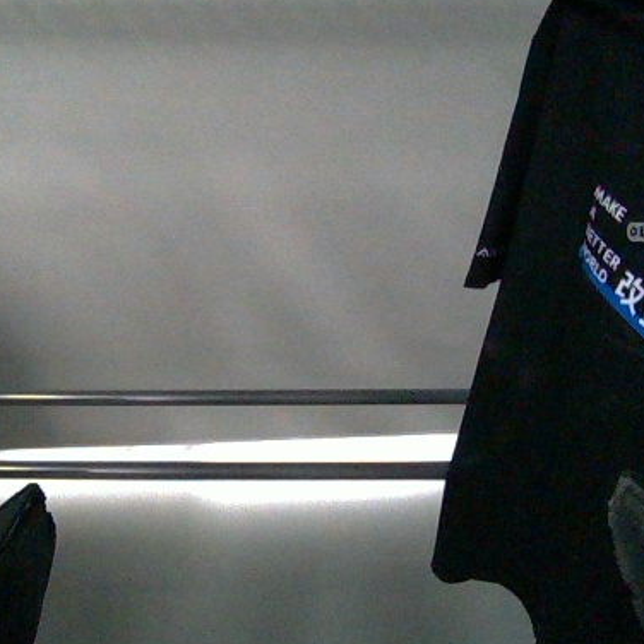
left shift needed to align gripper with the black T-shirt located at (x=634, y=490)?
No
